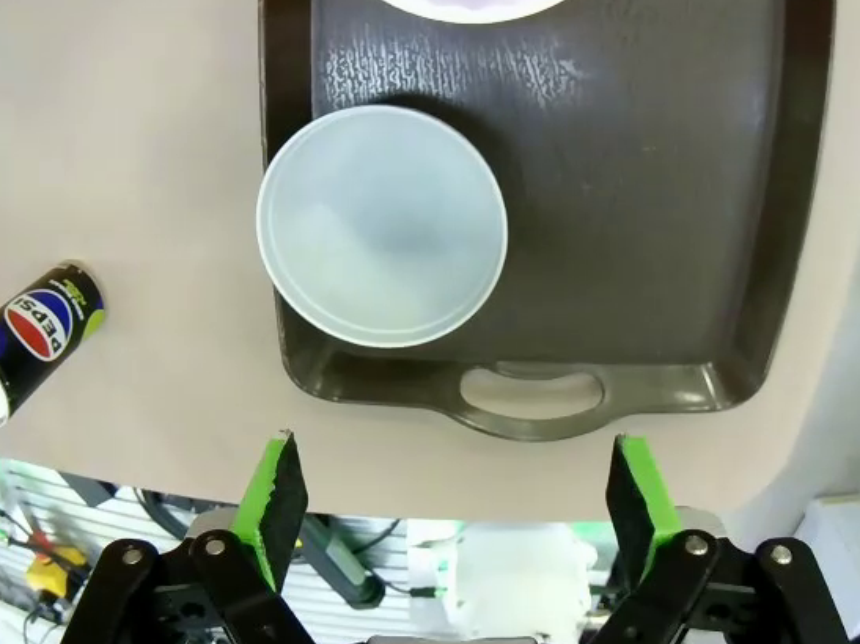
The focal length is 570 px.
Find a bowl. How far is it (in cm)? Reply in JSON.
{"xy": [382, 226], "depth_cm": 29.8}
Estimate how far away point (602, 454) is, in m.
0.374
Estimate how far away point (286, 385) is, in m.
0.356
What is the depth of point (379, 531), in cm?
61.0
